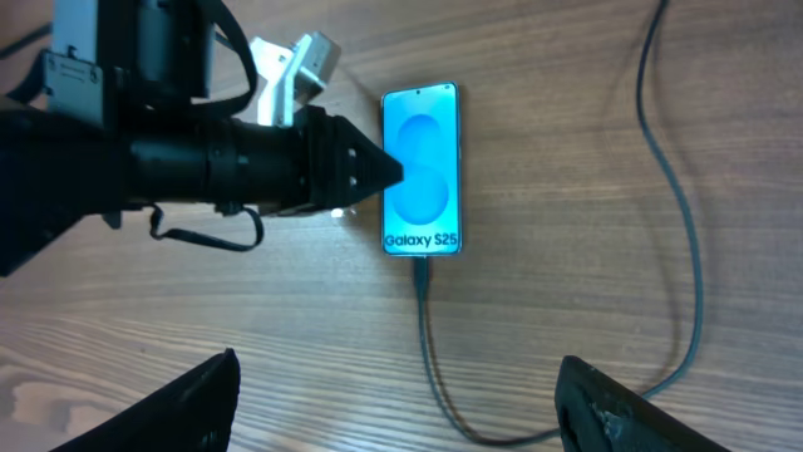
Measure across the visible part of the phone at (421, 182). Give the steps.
Real size ~ 14.6 cm
Edge pixels: (421, 87), (421, 255)
Size in pixels = 255 - 87 = 168 px
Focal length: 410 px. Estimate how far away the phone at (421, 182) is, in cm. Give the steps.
Depth = focal length * real size / size in pixels = 410 * 14.6 / 168 = 35.6 cm
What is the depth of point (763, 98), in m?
0.269
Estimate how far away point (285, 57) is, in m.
0.294
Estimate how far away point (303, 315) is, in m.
0.392
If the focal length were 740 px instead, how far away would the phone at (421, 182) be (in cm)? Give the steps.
Depth = focal length * real size / size in pixels = 740 * 14.6 / 168 = 64.3 cm
